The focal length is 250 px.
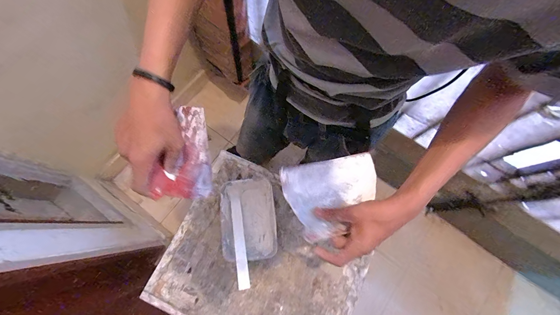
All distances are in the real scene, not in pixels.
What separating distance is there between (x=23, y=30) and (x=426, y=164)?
1193 millimetres

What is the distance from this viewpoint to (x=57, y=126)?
3.610ft

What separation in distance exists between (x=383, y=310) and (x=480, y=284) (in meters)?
0.55

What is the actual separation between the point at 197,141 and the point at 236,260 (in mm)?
264

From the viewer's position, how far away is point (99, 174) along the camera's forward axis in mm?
1433

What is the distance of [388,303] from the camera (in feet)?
4.56

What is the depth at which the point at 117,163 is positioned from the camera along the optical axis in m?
1.51

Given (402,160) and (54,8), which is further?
(402,160)

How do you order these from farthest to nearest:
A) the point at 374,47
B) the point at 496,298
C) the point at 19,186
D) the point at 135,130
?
the point at 496,298 > the point at 19,186 > the point at 135,130 > the point at 374,47

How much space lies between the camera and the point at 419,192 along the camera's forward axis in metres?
0.39

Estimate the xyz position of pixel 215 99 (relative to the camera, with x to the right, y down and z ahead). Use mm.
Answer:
(-416, -374, 1642)

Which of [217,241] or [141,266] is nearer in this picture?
[217,241]

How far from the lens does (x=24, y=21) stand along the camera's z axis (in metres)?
0.79

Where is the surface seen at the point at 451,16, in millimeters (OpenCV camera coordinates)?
(165, -136, 245)

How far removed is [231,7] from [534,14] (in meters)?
0.83

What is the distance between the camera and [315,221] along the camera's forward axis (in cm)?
43.4

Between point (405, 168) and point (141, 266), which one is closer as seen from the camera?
point (141, 266)

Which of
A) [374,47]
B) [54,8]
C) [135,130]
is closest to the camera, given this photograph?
[374,47]

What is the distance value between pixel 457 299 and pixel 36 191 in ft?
6.82

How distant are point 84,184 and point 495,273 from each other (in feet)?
7.15

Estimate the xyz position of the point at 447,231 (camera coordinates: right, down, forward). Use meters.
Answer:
(0.995, 0.437, 1.509)

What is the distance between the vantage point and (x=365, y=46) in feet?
1.05

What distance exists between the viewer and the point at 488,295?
135.9 centimetres
